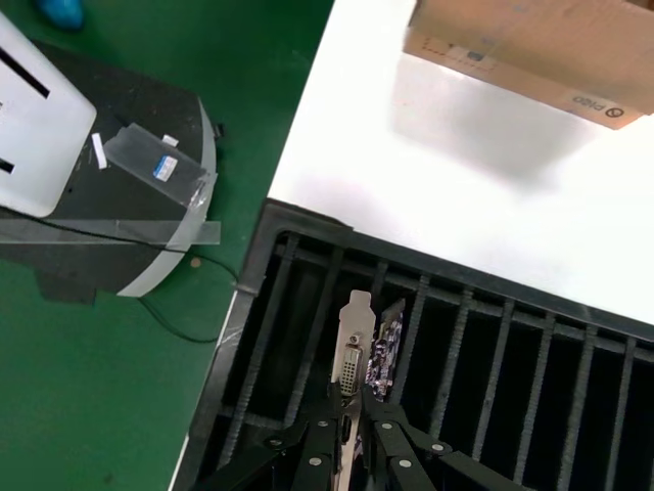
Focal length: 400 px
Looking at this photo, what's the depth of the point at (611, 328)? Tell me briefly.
Its depth is about 32 centimeters.

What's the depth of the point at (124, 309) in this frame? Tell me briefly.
Depth: 112 centimeters.

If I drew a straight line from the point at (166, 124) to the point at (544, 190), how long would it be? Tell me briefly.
My estimate is 81 centimeters.

